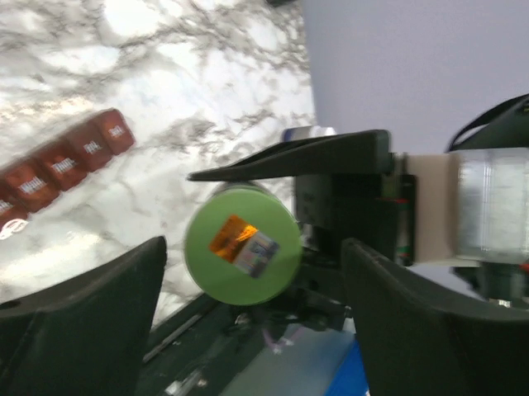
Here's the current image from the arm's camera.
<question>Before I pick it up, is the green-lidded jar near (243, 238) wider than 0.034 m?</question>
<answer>yes</answer>
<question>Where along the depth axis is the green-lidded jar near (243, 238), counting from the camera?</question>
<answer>0.134 m</answer>
